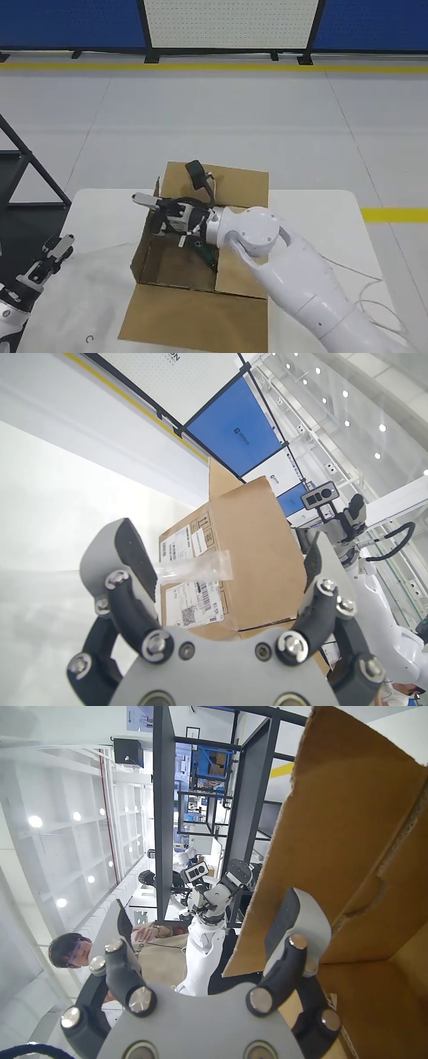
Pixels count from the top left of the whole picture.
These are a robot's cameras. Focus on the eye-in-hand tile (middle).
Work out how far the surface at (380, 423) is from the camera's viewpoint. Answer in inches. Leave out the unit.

177.5

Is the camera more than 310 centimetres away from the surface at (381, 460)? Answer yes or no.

yes

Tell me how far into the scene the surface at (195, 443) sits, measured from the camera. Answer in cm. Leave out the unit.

262.9

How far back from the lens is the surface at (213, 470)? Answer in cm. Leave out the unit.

40.1

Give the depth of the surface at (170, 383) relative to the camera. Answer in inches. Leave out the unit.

72.6

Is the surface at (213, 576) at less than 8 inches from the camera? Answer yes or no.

no

